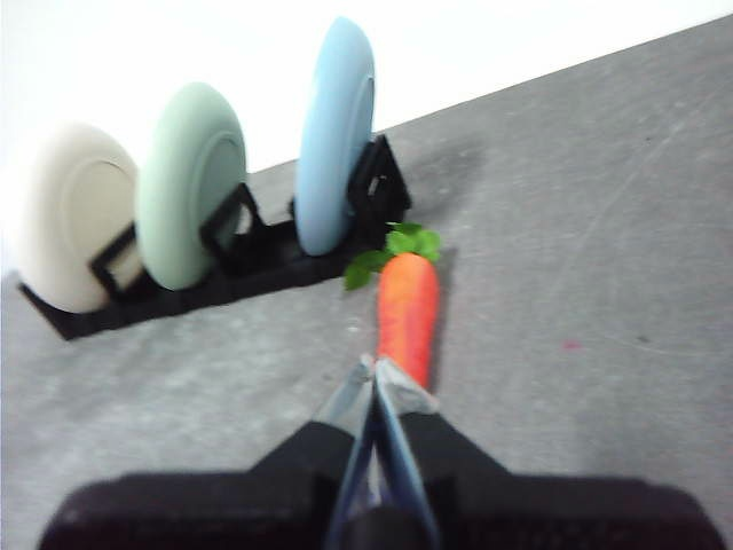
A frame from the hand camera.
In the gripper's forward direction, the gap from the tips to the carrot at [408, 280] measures 0.209 meters.
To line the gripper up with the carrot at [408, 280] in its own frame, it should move 0.023 meters to the right and 0.058 meters down.
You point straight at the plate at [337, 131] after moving 0.027 meters to the left and 0.034 meters up.
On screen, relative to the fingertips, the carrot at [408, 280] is higher.
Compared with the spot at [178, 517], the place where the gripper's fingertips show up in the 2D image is higher.
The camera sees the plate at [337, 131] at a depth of 0.370 meters.
